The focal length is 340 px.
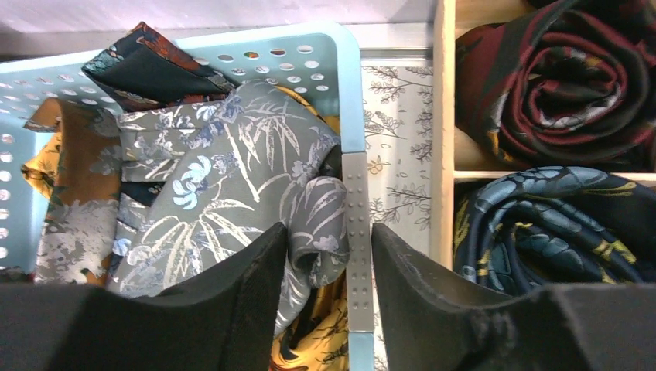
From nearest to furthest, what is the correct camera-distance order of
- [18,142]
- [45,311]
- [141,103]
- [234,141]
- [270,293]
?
[45,311]
[270,293]
[234,141]
[141,103]
[18,142]

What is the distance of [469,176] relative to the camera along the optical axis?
174mm

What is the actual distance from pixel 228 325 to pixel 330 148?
10.7 centimetres

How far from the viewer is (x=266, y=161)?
0.173 m

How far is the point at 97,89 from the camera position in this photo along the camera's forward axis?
0.699ft

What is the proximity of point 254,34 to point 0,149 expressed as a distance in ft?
0.802

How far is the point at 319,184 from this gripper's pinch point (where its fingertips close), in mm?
22

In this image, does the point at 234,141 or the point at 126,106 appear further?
the point at 126,106

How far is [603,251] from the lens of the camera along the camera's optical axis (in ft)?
0.528

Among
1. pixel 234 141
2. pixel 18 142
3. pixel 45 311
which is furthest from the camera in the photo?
pixel 18 142

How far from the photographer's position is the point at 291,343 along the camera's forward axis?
0.172m

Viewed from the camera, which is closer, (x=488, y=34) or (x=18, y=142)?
(x=488, y=34)

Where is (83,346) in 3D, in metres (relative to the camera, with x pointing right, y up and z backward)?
(-0.025, -0.016, -0.034)

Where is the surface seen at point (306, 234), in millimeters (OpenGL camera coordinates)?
(-10, -18, -130)

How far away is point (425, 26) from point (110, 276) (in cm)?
26.2

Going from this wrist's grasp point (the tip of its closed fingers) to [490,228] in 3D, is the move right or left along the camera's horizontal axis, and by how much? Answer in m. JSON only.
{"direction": "right", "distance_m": 0.080}

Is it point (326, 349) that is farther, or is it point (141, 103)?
point (141, 103)

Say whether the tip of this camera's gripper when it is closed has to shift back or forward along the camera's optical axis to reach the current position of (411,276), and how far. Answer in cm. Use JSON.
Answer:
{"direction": "back", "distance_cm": 6.4}

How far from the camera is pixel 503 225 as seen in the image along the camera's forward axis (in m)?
0.174

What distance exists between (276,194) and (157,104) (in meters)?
0.112

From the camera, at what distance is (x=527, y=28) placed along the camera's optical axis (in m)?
0.156

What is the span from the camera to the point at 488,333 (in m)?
0.048

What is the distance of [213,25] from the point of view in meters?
0.269

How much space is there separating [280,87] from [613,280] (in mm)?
207

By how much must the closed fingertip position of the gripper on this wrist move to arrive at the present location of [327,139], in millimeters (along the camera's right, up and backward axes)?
(-1, 43, -14)

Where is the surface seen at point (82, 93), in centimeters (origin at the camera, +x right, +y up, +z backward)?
(-16.4, 6.3, -21.8)

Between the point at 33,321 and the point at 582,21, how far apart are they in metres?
0.214
